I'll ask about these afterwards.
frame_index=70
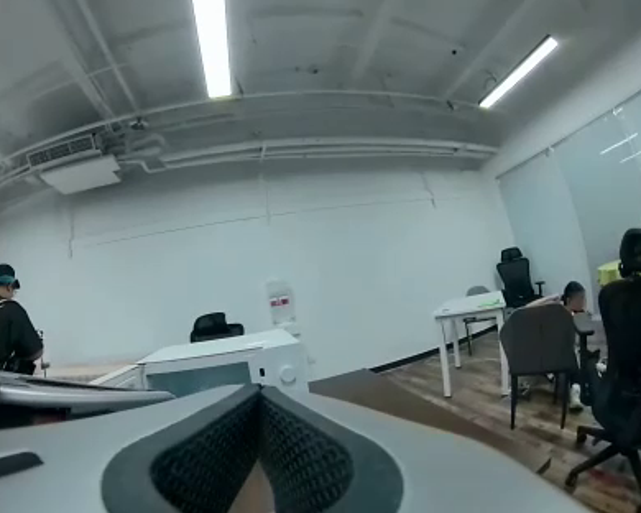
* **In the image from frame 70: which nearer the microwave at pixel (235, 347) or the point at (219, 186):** the microwave at pixel (235, 347)
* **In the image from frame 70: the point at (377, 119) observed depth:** 3.33m
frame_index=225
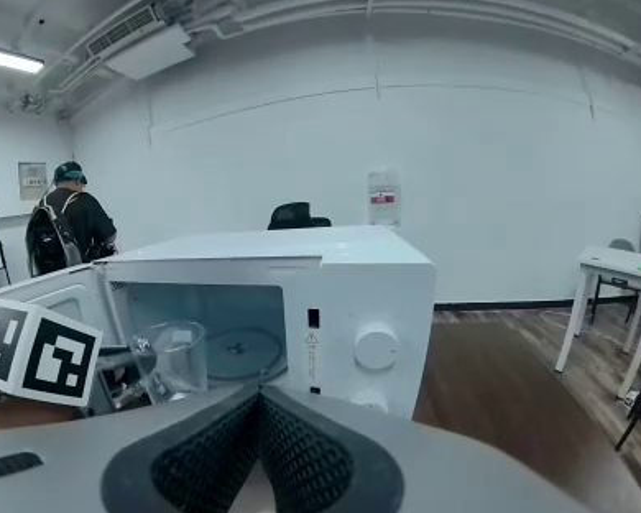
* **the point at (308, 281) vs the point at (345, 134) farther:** the point at (345, 134)
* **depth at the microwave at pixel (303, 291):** 0.25m
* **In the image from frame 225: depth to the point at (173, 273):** 0.27m
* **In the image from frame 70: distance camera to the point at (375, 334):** 2.95m
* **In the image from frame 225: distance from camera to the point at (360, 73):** 2.06m
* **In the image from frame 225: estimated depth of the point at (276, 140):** 2.27m
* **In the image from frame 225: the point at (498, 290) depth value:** 2.28m
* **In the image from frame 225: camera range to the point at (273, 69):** 2.13m
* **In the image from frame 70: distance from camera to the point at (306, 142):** 2.60m
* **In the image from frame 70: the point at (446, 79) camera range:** 3.02m
